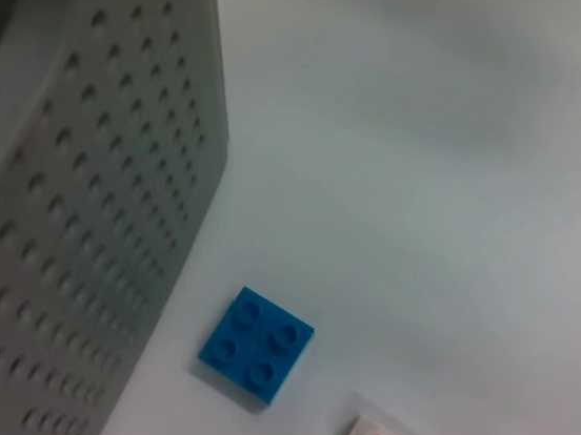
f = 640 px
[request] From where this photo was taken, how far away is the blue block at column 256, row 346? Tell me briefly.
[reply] It's 9.0 inches away.
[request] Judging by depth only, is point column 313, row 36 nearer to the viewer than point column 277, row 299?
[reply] no
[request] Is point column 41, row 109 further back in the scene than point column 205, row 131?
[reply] no
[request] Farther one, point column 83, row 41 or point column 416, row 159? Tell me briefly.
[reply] I think point column 416, row 159.
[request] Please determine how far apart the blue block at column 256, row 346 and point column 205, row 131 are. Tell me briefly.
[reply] Just about 3.1 inches.
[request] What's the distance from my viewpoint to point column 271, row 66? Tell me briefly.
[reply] Depth: 11.0 inches.
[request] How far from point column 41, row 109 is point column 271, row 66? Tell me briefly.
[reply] They're about 7.2 inches apart.
